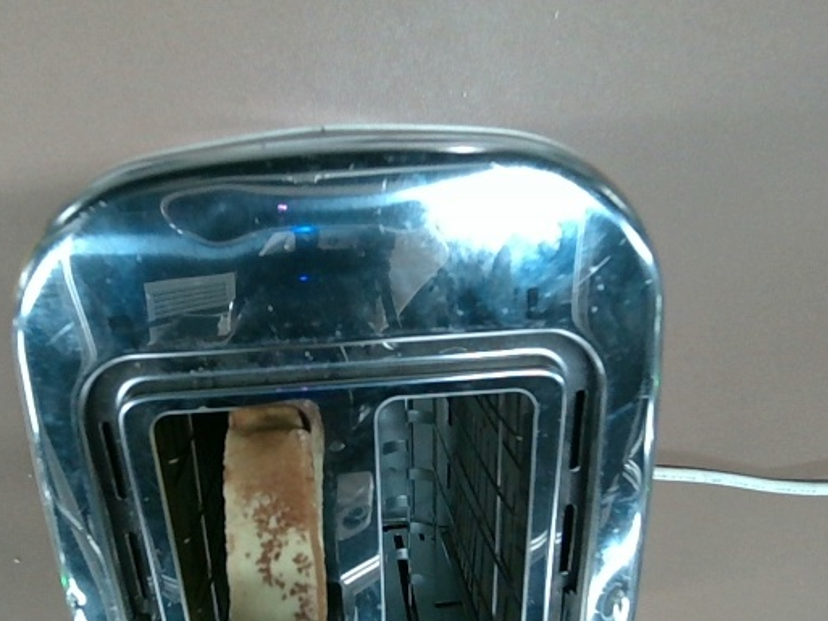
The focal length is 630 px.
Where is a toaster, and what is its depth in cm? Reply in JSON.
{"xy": [446, 286], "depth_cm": 13.3}
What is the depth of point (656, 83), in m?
0.282
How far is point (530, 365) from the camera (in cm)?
14.0
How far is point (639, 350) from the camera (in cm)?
13.7
